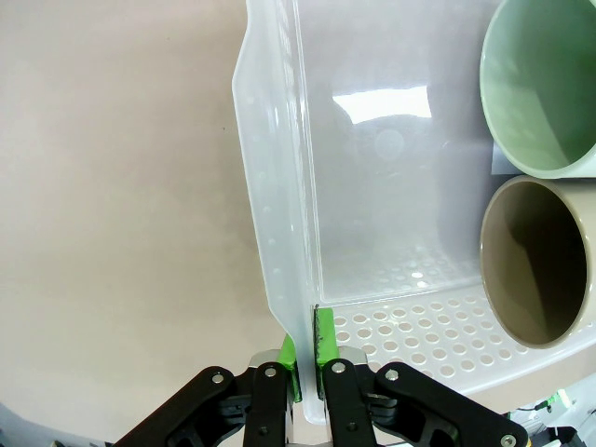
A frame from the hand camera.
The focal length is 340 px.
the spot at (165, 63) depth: 140 mm
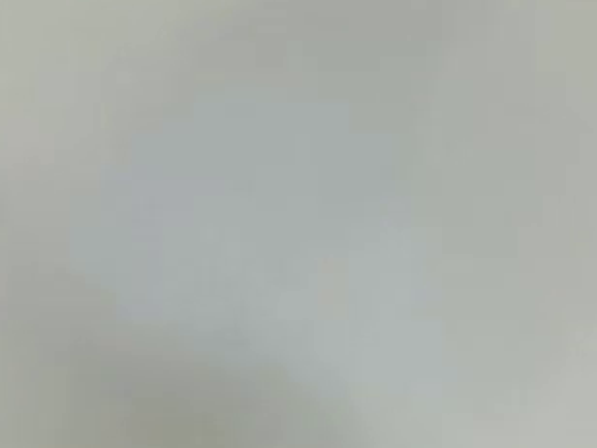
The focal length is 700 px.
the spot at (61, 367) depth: 321 mm
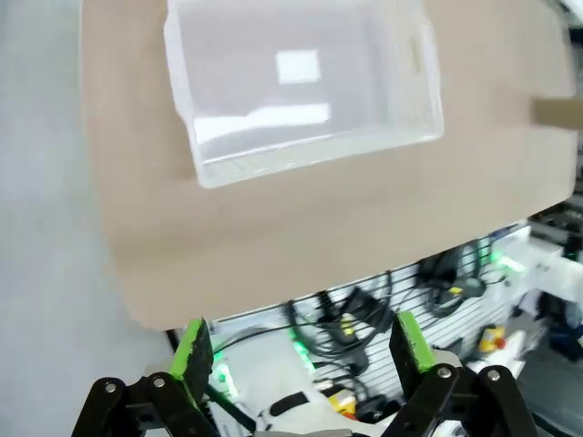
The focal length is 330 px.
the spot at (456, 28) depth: 433 mm
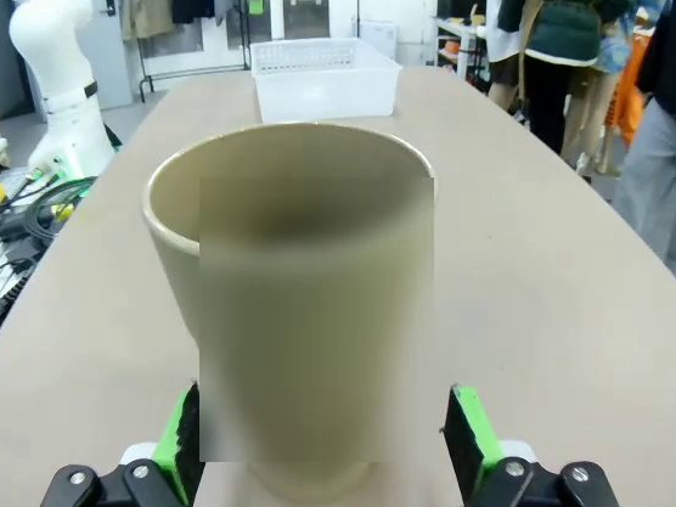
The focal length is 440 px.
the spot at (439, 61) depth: 3113 mm
